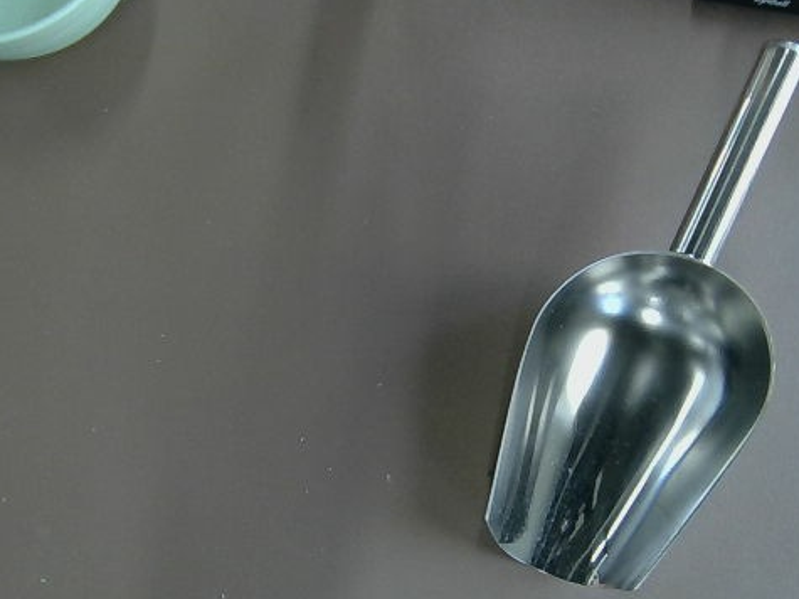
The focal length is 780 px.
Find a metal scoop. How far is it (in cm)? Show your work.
Position in the image: (641, 386)
Opposite edges: (600, 261), (769, 380)
Span in pixels = sqrt((769 - 600)^2 + (380 - 261)^2) = 207 px
Actual span ≈ 8.1 cm
Distance = focal length * actual span / span in pixels = 780 * 8.1 / 207 = 30.5 cm
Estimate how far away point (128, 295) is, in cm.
36.9
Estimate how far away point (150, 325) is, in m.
0.367
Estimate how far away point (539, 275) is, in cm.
35.7
